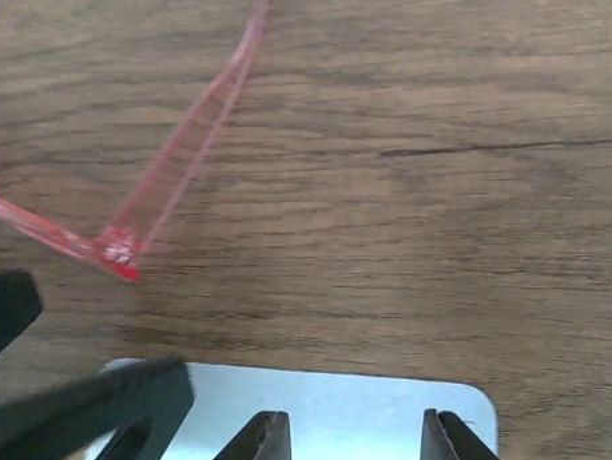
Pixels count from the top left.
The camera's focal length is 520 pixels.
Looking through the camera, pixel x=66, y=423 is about 98 mm away.
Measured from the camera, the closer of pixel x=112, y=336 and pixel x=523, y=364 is pixel x=523, y=364.
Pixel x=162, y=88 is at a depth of 206 mm.
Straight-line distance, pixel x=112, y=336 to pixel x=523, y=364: 139 mm.
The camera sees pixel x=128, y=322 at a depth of 188 mm.
